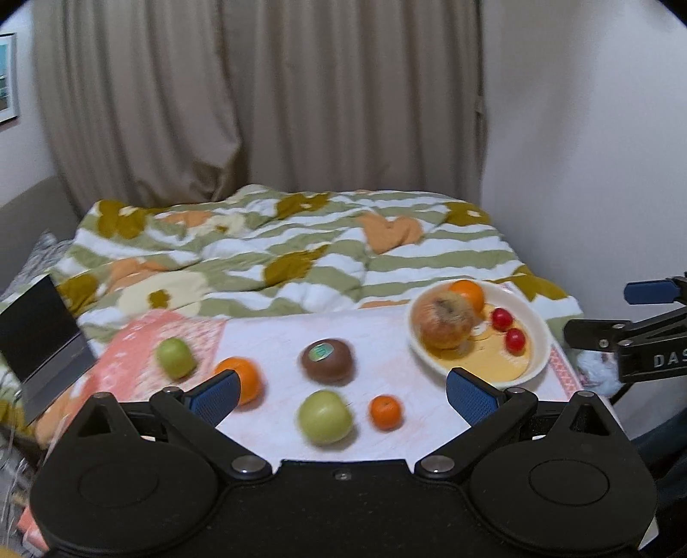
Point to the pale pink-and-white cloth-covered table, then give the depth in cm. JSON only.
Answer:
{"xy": [275, 335], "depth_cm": 43.0}

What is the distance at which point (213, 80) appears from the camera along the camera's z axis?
100.0 cm

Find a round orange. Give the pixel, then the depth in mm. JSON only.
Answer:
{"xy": [469, 293], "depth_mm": 408}

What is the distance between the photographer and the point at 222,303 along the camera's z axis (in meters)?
0.770

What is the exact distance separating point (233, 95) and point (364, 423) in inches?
53.71

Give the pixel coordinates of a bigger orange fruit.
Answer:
(243, 380)

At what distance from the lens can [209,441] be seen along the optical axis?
0.069 meters

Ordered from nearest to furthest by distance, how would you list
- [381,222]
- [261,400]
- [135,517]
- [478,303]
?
[135,517], [261,400], [478,303], [381,222]

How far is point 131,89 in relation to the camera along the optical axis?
3.091 ft

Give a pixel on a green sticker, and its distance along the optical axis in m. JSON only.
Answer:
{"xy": [321, 352], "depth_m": 0.352}

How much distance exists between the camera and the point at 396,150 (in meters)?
1.370

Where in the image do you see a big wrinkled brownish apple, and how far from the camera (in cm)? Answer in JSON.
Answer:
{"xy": [447, 322], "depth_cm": 35.1}

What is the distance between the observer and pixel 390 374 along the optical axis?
371 mm

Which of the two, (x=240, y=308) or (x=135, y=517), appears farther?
(x=240, y=308)

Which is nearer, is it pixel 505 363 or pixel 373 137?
pixel 505 363

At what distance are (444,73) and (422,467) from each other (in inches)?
60.74

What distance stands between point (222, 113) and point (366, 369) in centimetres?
123.2

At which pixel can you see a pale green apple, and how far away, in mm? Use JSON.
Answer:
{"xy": [325, 416], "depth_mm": 283}

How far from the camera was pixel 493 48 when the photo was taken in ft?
2.965

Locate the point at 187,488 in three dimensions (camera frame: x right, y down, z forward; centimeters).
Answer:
(-3.0, 3.7, 4.9)

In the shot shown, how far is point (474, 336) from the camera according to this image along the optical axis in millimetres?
405

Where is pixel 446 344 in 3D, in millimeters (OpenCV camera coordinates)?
(120, 52, 357)

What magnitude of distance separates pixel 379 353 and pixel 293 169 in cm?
127.1
